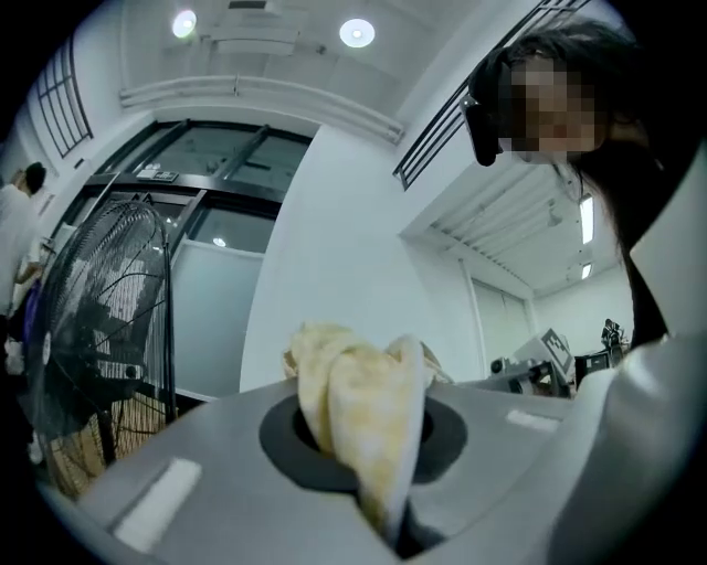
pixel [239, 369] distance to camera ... 3.2 ft
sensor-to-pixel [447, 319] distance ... 5.3 ft
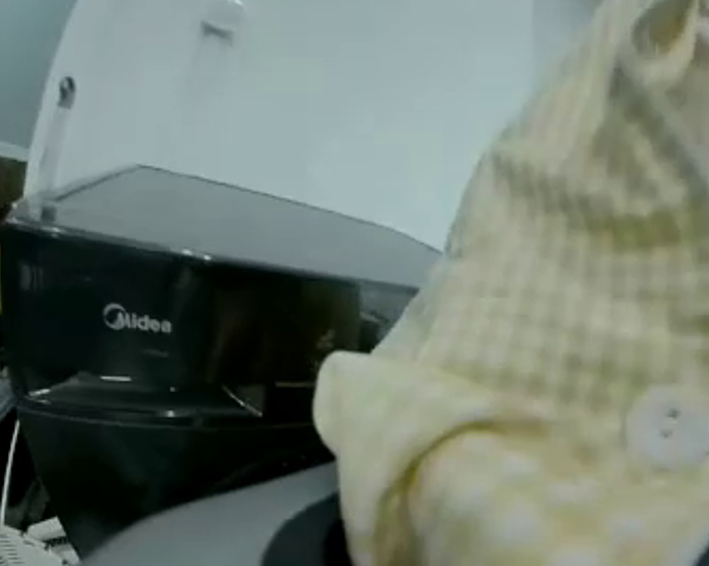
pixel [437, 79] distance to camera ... 3.3 ft
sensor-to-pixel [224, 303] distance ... 0.7 ft
